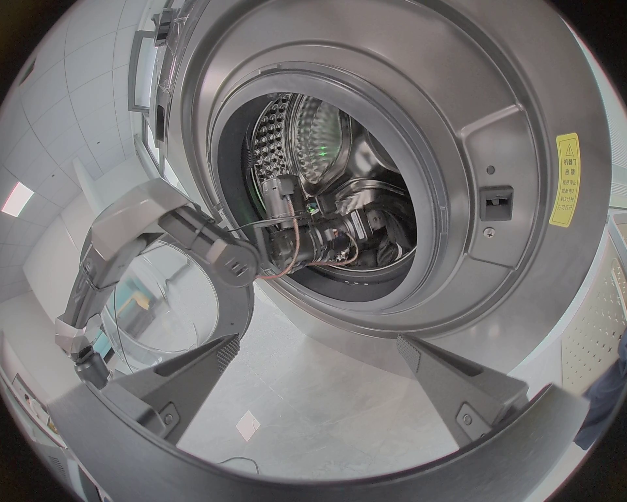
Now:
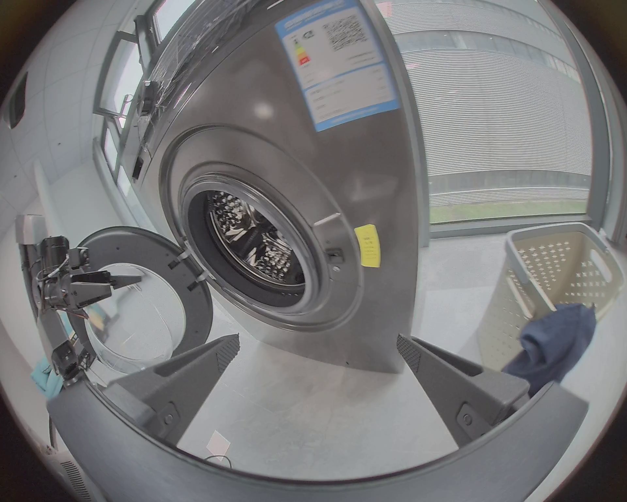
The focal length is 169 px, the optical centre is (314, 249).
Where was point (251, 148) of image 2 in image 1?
[332, 3]
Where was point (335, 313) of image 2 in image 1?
[443, 315]
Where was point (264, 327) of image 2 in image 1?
[313, 321]
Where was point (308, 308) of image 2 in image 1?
[399, 305]
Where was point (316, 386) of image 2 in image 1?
[371, 398]
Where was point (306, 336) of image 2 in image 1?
[376, 341]
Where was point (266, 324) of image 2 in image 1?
[321, 320]
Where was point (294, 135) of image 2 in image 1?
out of view
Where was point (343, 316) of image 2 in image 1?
[455, 320]
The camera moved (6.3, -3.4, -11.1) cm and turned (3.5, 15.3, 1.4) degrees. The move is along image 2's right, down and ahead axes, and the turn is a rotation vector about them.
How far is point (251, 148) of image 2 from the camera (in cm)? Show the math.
Match in image 1: (332, 3)
Lens distortion: too large to triangulate
Depth: about 15.7 cm
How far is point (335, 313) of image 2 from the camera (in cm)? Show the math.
Match in image 1: (443, 315)
Lens distortion: too large to triangulate
Depth: about 29.0 cm
